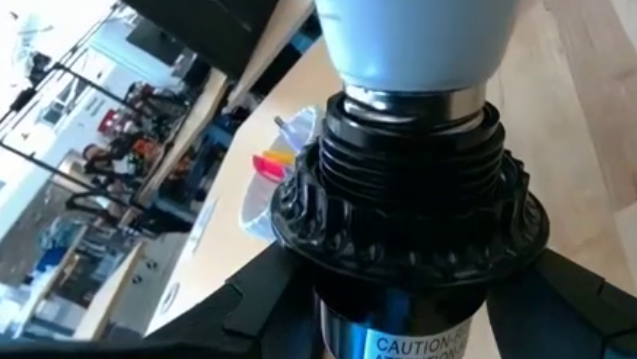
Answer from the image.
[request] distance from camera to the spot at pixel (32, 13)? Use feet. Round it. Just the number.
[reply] 14
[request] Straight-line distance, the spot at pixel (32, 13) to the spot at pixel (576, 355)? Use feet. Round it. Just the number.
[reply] 17
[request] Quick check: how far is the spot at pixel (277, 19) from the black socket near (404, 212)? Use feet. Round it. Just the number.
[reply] 9
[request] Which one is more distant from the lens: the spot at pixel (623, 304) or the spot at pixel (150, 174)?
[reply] spot at pixel (150, 174)
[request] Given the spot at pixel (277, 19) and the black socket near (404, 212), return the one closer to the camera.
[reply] black socket near (404, 212)
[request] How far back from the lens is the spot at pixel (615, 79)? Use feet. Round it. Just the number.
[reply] 1
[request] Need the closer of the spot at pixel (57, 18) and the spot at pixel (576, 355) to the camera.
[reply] spot at pixel (576, 355)
